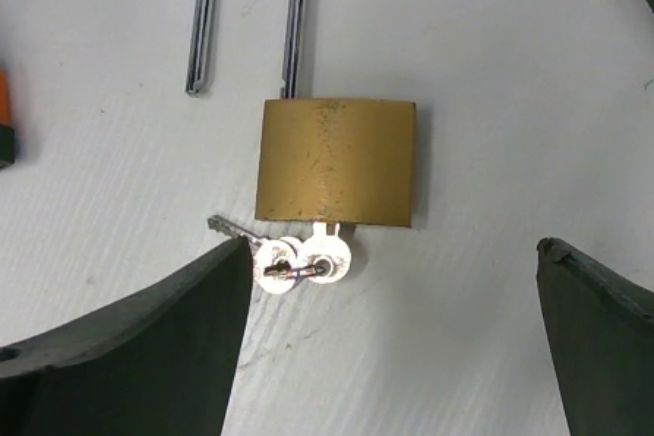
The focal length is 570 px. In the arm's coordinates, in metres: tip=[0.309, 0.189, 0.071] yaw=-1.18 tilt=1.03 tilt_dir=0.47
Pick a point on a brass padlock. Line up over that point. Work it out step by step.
Brass padlock: pixel (337, 157)
Going straight down, the gripper lands at: (416, 253)
Gap right in the image ≈ -0.026 m
Gap up in the image ≈ 0.034 m
Image right, in the arm's axes = (cos(yaw), sin(yaw)) = (cos(-1.18), sin(-1.18)) = (0.381, -0.925)
Image up, in the arm's axes = (-sin(yaw), cos(yaw)) = (0.925, 0.381)
Move = gap right × image right + gap up × image up = -0.026 × (0.381, -0.925) + 0.034 × (0.925, 0.381) = (0.022, 0.037) m
New position = tip + move = (0.309, 0.189) + (0.022, 0.037) = (0.331, 0.226) m
Distance to move = √(0.022² + 0.037²) = 0.043 m
Lined up to begin with (within 0.02 m)? 0.043 ≥ 0.02, so no
